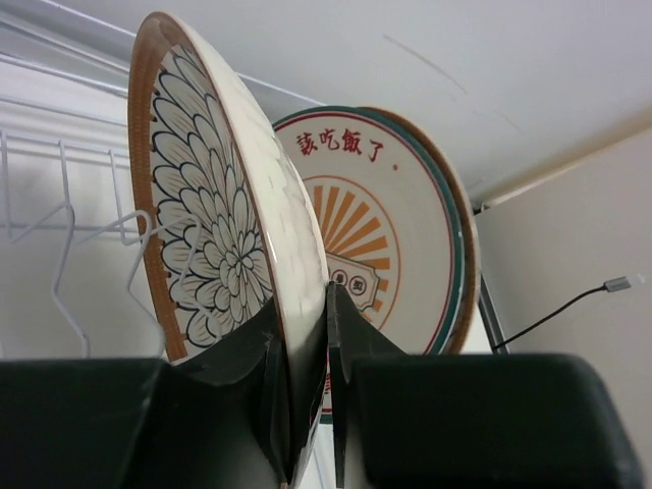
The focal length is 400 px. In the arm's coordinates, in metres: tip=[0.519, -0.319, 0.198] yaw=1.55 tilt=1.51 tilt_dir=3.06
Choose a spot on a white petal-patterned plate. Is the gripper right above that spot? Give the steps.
White petal-patterned plate: at (211, 165)
Where the gripper would land: (129, 391)
Offset right in the picture ≈ -0.034 m, ignoring height (the point only appears right of the landing spot because of the viewpoint)
Offset up in the picture ≈ 0.074 m
Picture right, in the arm's axes = (cos(yaw), sin(yaw)) = (cos(1.55), sin(1.55)) = (0.021, 1.000)
Picture up, in the arm's axes = (-sin(yaw), cos(yaw)) = (-1.000, 0.021)
Move = offset right × picture right + offset up × picture up = -0.034 × (0.021, 1.000) + 0.074 × (-1.000, 0.021) = (-0.075, -0.032) m
Goal = tip + move = (0.519, -0.319) + (-0.075, -0.032) = (0.444, -0.351) m
Length of the move = √((-0.075)² + (-0.032)²) = 0.082 m
Lined up (within 0.02 m)? 0.082 ≥ 0.02, so no
